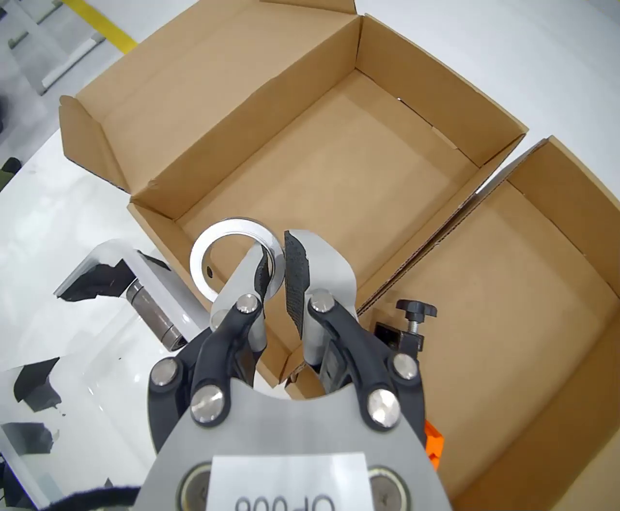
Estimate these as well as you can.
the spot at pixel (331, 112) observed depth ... 11 inches
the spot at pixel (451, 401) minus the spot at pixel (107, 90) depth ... -4 inches
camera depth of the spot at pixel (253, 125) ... 10 inches
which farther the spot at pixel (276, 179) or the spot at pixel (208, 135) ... The spot at pixel (276, 179)
